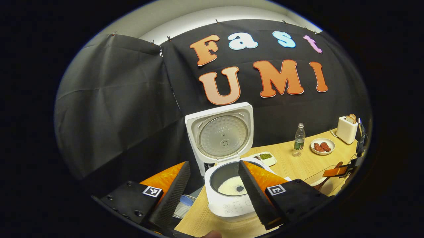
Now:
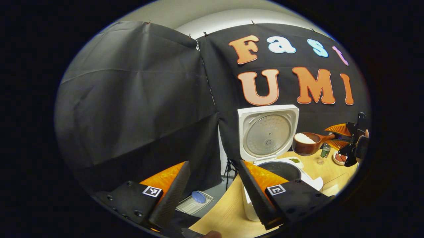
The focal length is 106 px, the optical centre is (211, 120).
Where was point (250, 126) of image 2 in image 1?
[200, 130]
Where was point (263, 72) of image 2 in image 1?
[223, 71]
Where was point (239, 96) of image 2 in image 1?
[203, 98]
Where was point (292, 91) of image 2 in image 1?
[254, 86]
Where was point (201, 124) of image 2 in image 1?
[168, 130]
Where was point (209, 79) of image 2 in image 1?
[172, 84]
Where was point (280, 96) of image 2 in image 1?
[242, 93]
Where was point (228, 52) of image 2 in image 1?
[189, 55]
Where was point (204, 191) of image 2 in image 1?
[190, 195]
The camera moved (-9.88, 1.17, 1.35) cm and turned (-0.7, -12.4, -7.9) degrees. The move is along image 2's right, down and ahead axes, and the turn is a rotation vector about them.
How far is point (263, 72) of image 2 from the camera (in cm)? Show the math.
Same point in image 1: (223, 71)
Lens distortion: too large to triangulate
Estimated depth: about 67.0 cm
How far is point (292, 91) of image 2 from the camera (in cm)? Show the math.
Same point in image 1: (254, 86)
Lens distortion: too large to triangulate
Estimated depth: about 56.6 cm
